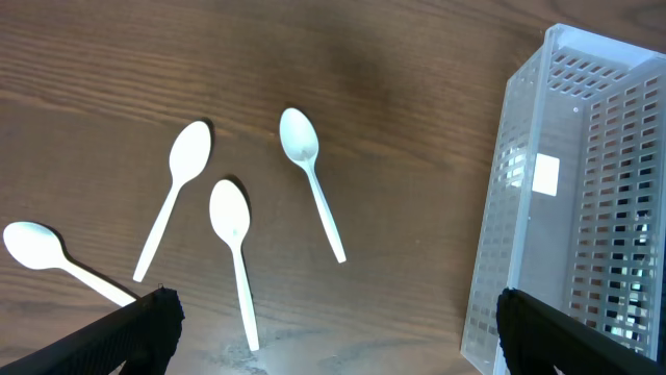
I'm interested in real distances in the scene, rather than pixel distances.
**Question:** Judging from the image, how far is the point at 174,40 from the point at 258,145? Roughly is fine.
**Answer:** 154 mm

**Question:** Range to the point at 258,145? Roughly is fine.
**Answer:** 363 mm

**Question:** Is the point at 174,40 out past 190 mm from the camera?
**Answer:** yes

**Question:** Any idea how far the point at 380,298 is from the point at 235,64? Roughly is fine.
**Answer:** 299 mm

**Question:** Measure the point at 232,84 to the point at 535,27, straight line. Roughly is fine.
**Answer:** 378 mm

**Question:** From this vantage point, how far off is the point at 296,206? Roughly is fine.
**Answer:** 356 mm

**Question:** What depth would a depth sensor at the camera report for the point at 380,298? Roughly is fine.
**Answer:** 350 mm

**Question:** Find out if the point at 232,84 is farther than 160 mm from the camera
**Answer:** yes

